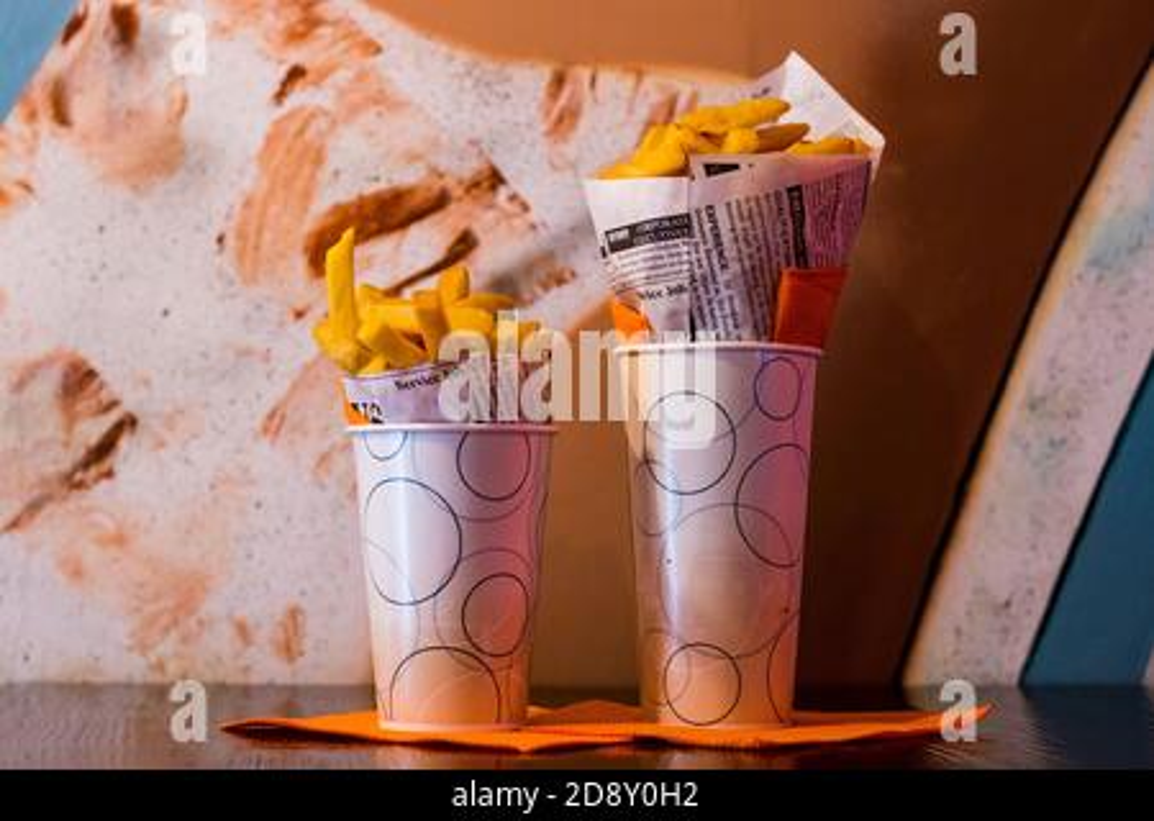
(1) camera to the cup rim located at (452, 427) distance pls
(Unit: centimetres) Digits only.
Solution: 107.6
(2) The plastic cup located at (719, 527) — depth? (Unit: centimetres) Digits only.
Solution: 110.2
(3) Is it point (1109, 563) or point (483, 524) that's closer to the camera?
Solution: point (483, 524)
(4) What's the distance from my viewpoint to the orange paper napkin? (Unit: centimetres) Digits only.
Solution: 109.9
